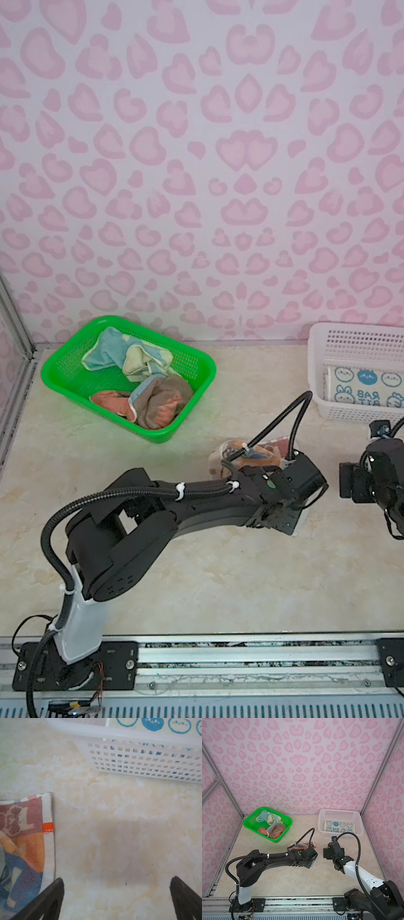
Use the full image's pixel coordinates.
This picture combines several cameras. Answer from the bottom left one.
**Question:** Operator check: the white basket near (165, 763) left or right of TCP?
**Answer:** right

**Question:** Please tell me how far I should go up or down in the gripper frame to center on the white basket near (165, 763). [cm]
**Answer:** up: 8.0

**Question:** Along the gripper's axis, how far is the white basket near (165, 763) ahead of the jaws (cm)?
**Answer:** 12.6

